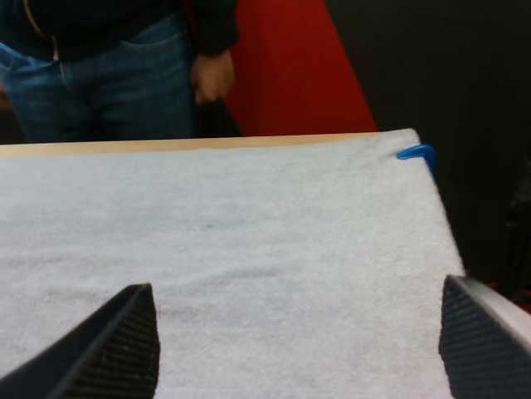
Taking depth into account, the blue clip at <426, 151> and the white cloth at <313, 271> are 29.5 centimetres apart.
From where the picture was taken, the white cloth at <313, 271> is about 57.1 centimetres away.
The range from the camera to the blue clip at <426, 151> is 74.6 centimetres.
